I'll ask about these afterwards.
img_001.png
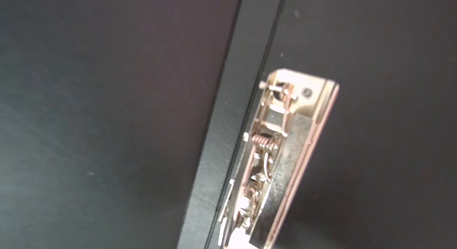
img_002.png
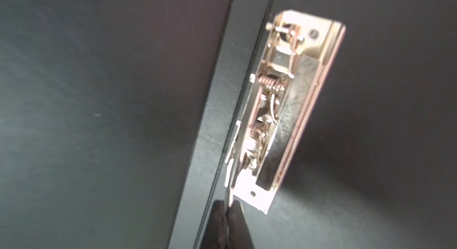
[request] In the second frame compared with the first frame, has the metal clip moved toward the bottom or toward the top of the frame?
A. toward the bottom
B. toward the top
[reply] B. toward the top
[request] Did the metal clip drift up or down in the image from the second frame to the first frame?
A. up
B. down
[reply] B. down
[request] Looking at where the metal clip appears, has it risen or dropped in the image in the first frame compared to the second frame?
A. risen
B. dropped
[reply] B. dropped
